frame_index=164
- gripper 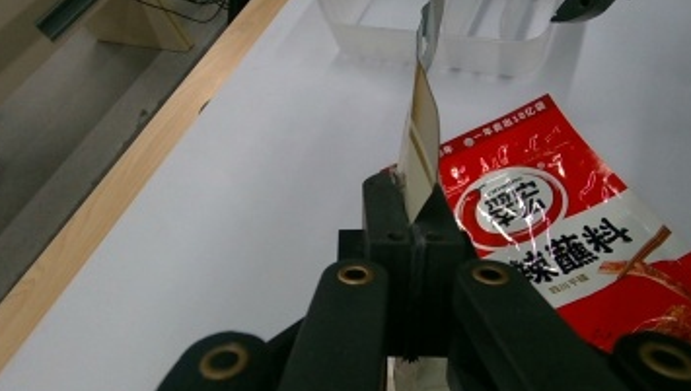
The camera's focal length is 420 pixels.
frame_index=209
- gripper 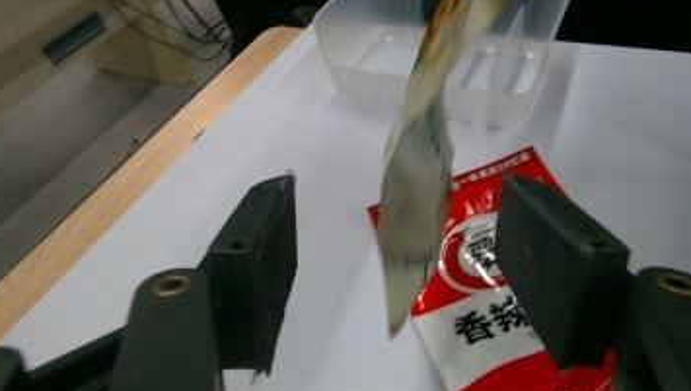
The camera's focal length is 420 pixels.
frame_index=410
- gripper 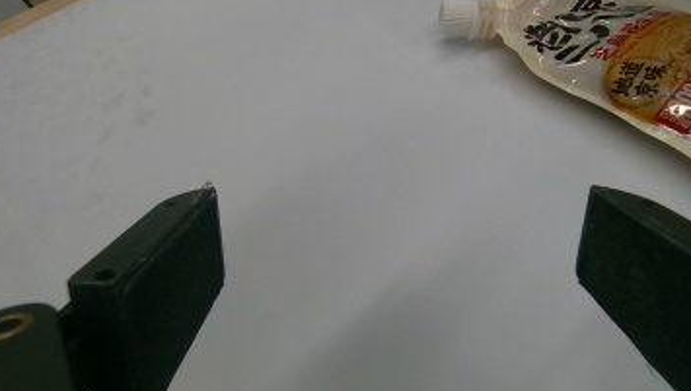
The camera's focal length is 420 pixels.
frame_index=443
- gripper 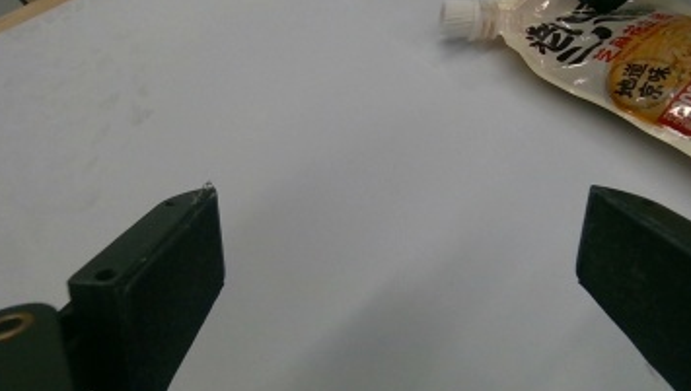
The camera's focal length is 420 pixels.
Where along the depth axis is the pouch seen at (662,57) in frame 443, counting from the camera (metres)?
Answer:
0.164
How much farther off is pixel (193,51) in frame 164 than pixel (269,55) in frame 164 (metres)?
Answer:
1.139
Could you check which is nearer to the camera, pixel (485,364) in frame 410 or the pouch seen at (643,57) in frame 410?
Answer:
pixel (485,364) in frame 410
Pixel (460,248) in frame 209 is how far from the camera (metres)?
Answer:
0.334
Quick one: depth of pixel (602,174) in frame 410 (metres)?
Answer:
0.161
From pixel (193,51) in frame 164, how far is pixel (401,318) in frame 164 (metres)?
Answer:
1.770
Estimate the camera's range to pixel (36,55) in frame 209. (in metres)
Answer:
1.224
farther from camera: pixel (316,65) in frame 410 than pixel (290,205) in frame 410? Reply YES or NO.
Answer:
YES.
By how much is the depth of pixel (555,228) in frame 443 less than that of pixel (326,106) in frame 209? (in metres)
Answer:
0.330
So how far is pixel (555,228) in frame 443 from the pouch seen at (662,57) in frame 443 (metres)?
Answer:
0.085
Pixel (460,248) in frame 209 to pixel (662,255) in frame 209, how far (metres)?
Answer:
0.143
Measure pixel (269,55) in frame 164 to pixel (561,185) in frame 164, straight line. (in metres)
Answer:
0.353
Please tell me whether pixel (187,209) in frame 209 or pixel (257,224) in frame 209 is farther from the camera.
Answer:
pixel (187,209) in frame 209
